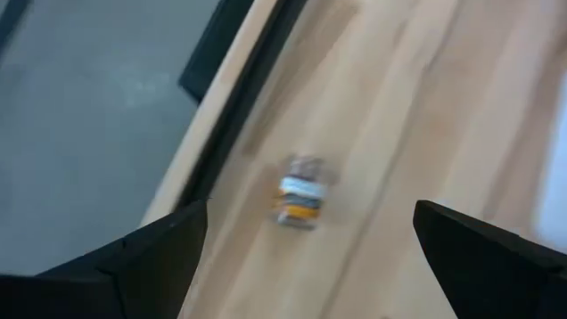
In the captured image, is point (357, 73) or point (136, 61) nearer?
point (357, 73)

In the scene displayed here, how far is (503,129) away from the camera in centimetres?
26.3

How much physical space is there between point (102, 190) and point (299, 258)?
1220mm

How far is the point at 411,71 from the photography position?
0.26 meters

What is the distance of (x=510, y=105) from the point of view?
26.4 centimetres

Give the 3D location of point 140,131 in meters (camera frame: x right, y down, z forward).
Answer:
(-0.600, -0.117, 1.213)

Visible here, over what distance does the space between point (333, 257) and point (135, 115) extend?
3.942ft

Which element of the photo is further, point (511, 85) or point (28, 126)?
point (28, 126)

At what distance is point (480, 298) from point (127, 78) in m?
1.40

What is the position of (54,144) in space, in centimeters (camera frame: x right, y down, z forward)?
(-96.5, -6.2, 121.6)

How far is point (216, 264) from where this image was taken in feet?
0.82

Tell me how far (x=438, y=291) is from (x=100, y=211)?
1.31 meters

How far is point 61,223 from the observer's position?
119.3 centimetres

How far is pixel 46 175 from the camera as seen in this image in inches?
47.60

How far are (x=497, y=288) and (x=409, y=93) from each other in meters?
0.22

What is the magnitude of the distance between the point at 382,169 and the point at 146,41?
127.6 cm

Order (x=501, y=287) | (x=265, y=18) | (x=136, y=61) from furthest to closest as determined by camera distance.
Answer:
(x=136, y=61), (x=265, y=18), (x=501, y=287)

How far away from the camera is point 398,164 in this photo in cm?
25.9

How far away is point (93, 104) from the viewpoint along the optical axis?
122.1 cm

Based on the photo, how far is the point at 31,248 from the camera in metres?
1.19

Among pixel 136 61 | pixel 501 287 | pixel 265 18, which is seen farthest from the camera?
pixel 136 61

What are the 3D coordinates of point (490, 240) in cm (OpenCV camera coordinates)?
(5.3, 2.1, 7.2)

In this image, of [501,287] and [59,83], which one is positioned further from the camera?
[59,83]
